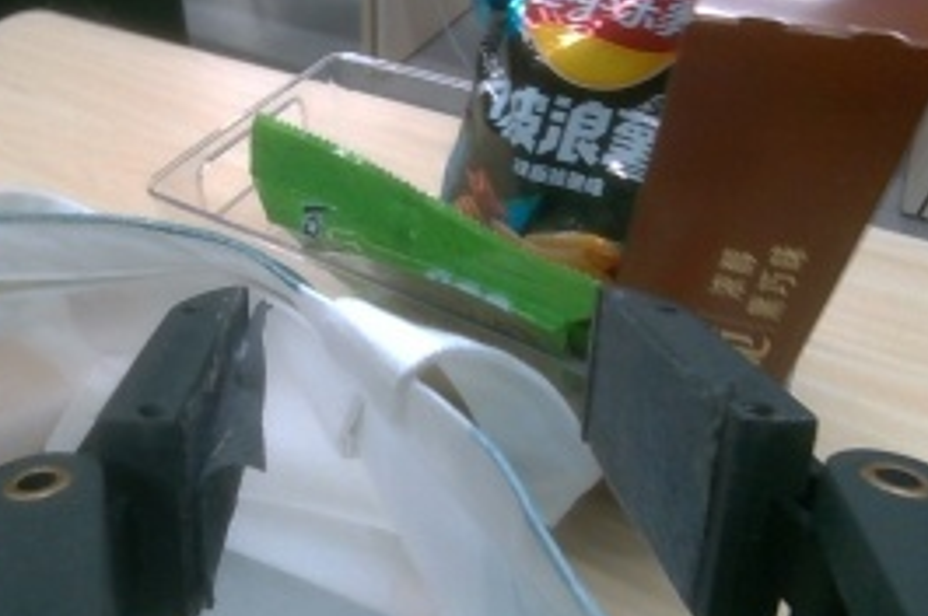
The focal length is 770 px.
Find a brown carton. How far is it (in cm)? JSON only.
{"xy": [814, 50], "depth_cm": 16.1}
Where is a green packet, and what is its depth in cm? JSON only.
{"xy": [355, 211], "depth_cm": 23.3}
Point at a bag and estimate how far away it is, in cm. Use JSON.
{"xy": [400, 600], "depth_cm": 25.0}
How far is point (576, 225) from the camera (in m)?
0.28
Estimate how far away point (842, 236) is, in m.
0.18
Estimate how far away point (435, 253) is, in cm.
22.4
